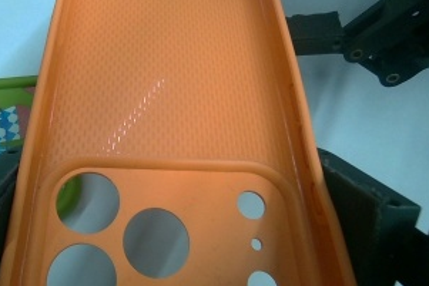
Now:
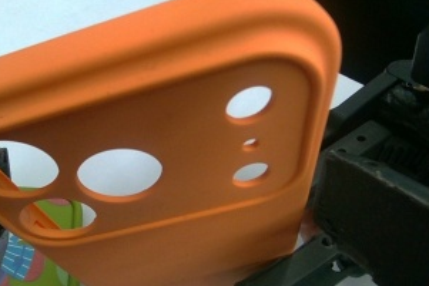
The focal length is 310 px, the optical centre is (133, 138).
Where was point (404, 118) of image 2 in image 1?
out of view
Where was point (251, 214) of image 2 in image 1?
moved
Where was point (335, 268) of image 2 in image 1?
moved
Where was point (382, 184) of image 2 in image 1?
moved
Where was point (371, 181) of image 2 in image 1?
moved
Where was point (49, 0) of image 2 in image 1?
out of view
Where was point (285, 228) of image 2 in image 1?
on the gripper
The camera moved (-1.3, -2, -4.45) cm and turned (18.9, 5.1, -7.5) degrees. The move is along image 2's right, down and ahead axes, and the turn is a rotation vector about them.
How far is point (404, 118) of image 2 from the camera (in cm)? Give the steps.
In image 1: out of view, so can't triangulate
Estimated depth ≈ 11.8 cm
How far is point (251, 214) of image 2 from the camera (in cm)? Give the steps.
In image 1: it moved, so can't triangulate
Estimated depth ≈ 8.4 cm
